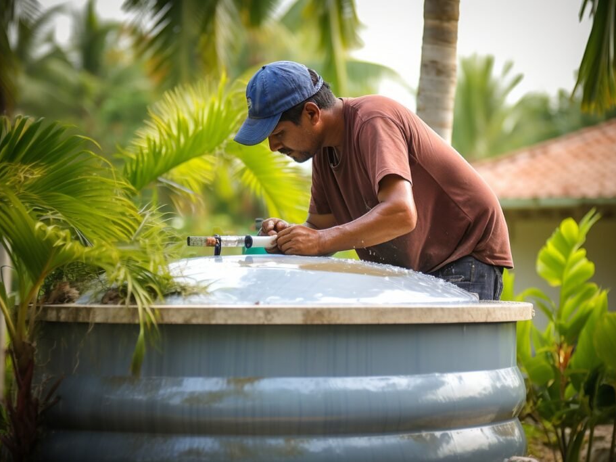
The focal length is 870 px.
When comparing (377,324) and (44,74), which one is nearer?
(377,324)

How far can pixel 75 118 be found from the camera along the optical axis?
31.0 m

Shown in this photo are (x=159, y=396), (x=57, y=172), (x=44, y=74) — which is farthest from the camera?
(x=44, y=74)

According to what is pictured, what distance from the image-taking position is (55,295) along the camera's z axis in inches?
110

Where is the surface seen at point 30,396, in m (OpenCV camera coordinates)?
(-0.81, 0.48, 2.57)

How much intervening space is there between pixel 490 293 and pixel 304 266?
86 centimetres

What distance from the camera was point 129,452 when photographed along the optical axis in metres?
2.44

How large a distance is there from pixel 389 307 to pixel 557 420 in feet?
10.3

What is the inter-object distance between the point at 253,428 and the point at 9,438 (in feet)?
2.58

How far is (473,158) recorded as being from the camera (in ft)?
108

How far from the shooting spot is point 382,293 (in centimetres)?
272

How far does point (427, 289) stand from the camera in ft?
9.47

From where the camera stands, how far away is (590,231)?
12.5 meters

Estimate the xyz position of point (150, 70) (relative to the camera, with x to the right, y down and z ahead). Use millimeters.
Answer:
(-2416, -2458, 13440)

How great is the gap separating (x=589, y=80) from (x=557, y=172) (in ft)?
23.3

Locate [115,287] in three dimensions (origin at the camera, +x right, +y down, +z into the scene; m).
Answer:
(-0.59, 0.17, 2.66)

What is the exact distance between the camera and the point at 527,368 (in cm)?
528

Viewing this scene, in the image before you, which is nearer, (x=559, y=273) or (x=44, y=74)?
(x=559, y=273)

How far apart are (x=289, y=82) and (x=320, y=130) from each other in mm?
232

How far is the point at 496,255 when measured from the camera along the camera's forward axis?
10.9 ft

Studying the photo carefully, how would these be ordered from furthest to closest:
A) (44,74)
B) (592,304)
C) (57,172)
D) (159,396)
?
(44,74)
(592,304)
(57,172)
(159,396)

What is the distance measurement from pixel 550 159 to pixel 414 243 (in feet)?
37.3

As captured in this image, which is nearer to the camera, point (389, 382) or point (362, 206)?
point (389, 382)
